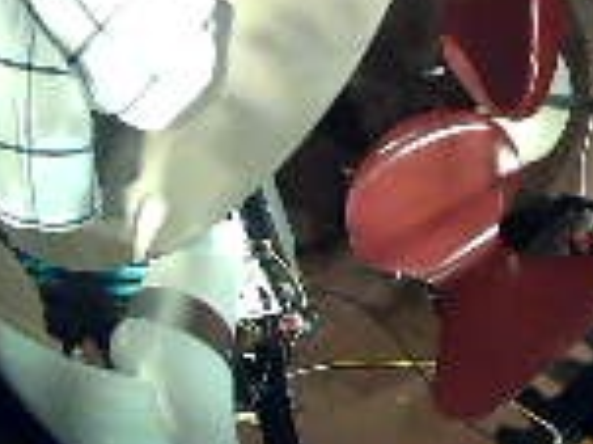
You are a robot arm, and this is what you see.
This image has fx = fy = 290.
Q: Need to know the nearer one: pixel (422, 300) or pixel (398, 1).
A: pixel (398, 1)
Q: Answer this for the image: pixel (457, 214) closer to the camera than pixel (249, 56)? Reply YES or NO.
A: NO.
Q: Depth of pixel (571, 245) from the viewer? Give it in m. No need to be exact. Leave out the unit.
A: 0.97
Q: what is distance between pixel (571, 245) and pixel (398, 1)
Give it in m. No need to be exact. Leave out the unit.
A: 1.23
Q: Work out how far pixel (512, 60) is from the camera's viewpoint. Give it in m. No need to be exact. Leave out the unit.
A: 0.24
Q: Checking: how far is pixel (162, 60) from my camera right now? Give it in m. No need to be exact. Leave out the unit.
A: 0.20
